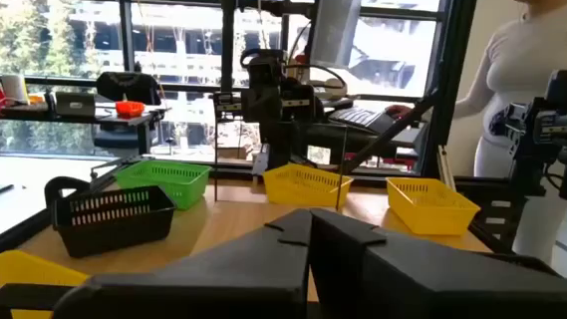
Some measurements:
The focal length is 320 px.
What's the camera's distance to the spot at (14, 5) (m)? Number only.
2.370
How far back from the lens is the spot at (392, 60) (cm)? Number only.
269.6
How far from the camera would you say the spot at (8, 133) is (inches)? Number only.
98.4
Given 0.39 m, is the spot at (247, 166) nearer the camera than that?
No.
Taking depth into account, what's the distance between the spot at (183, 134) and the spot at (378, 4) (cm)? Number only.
189.4
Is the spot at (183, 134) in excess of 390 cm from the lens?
No.
